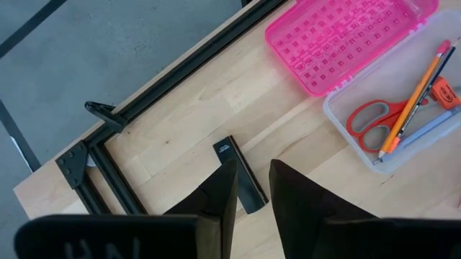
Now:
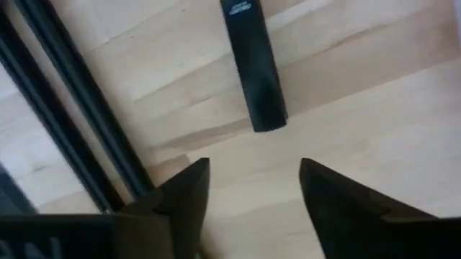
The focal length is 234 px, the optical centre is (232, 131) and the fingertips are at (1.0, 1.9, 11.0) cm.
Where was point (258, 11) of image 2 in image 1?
[234, 147]
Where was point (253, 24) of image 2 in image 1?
[232, 155]
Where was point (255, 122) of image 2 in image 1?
[247, 208]
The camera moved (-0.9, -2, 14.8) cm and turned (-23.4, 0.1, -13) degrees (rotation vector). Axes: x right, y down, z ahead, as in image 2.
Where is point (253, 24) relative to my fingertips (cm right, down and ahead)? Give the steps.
In image 1: (232, 155)
Lens distortion: small
With the camera's turn undone = (232, 155) rotated by (23.4, -0.1, 13) degrees = (237, 57)
Disparity in y = 57 - 24 = 33 px
Pixels from centre = 57 - 131 = -74 px
Depth = (focal length · move down - pixels from centre · move ahead) / disparity = (234 · (-2) - (-74) · 14.8) / 33 = (-468 - (-1095.2)) / 33 = 627.2 / 33 = 19.0 cm
Right of the camera = (x - centre x) · depth / focal length = (253 - 232) · 19.0 / 234 = 1.7 cm
Down from the camera = (y - centre y) · depth / focal length = (24 - 131) · 19.0 / 234 = -8.7 cm
From the fingertips = (right, down, depth) - fingertips = (1.7, -8.7, 19.0) - (1.0, 1.9, 11.0) = (0.7, -10.6, 8.0) cm
Between the fingers? no
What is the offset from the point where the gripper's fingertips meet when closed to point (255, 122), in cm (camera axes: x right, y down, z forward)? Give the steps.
In image 1: (247, 208)
Lens distortion: small, but the shift is too small to rely on once the turn is undone
Estimated depth ≈ 19.6 cm
Right of the camera = (x - centre x) · depth / focal length = (255 - 232) · 19.6 / 234 = 1.9 cm
Down from the camera = (y - centre y) · depth / focal length = (122 - 131) · 19.6 / 234 = -0.8 cm
From the fingertips = (right, down, depth) - fingertips = (1.9, -0.8, 19.6) - (1.0, 1.9, 11.0) = (0.9, -2.7, 8.6) cm
Between the fingers? no
